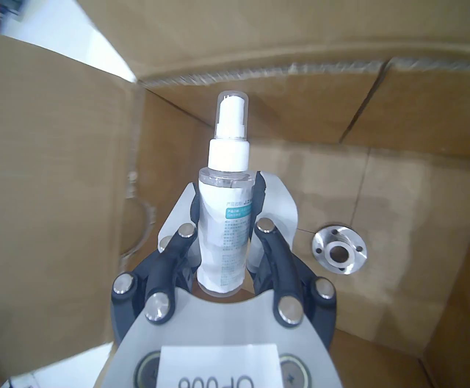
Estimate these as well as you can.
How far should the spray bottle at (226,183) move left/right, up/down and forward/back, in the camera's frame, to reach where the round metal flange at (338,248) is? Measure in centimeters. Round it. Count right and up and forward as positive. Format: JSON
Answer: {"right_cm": 13, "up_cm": -7, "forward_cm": 8}
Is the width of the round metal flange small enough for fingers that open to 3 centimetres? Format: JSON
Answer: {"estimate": false}
